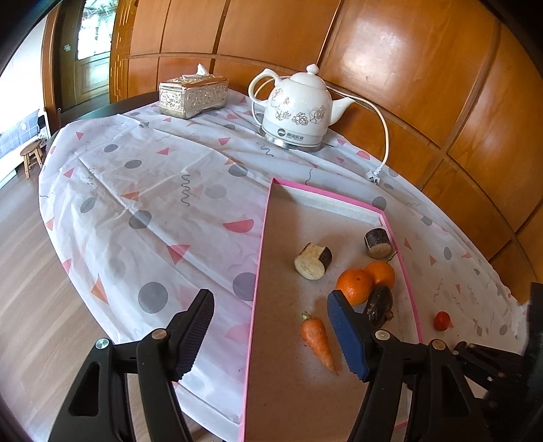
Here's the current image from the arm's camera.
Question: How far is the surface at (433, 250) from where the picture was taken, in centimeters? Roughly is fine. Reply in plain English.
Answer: From the viewpoint of this photo, the surface at (433, 250) is 34 centimeters away.

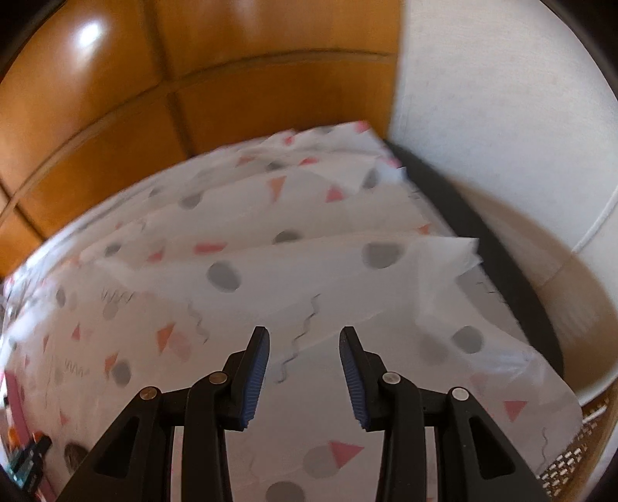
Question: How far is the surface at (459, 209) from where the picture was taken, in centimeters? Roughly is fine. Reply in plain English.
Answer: From the viewpoint of this photo, the surface at (459, 209) is 28 centimeters away.

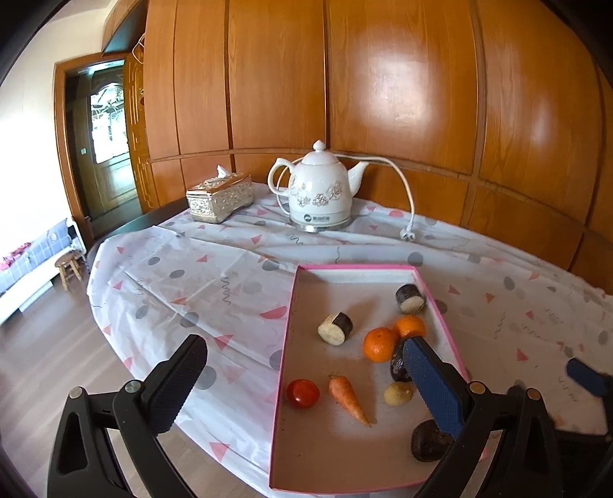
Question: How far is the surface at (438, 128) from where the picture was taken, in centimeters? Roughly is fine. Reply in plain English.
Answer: From the viewpoint of this photo, the surface at (438, 128) is 40 centimeters away.

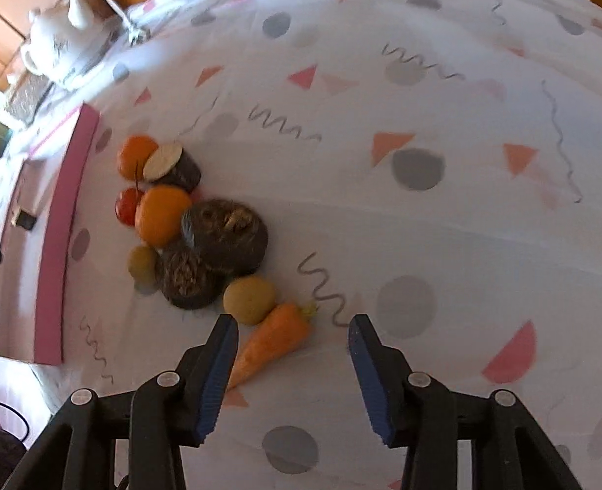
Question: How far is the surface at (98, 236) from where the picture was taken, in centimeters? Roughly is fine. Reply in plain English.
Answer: From the viewpoint of this photo, the surface at (98, 236) is 22 centimeters away.

